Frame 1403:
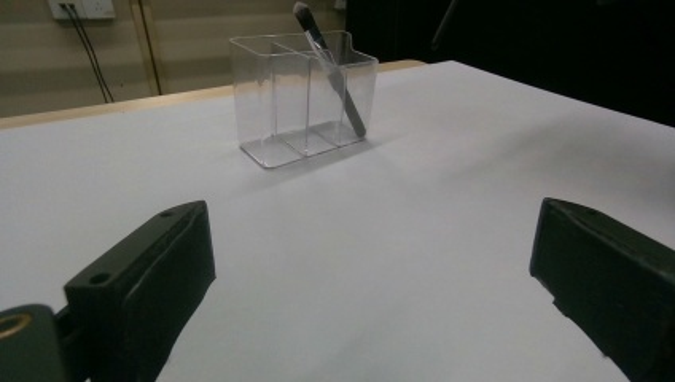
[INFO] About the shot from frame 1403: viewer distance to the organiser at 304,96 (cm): 29
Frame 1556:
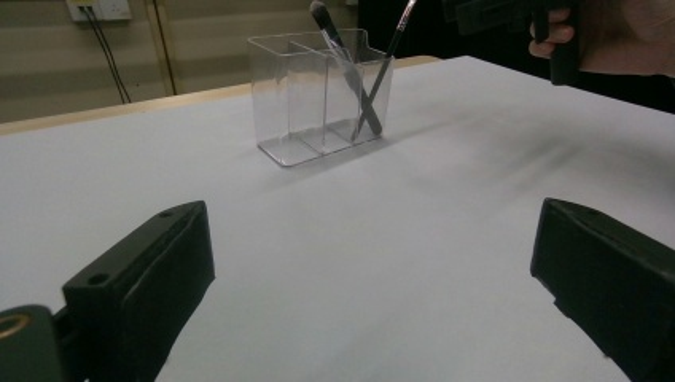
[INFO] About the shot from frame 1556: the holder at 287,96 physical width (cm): 13
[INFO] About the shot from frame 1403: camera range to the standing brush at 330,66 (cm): 29
